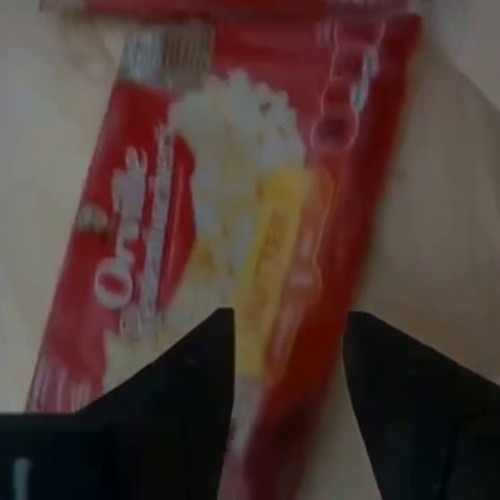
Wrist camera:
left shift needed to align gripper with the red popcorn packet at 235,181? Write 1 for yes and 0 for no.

1

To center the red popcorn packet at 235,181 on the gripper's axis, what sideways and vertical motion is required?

1.7 cm to the left, then 2.7 cm up.

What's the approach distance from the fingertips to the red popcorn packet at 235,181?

5.2 cm.

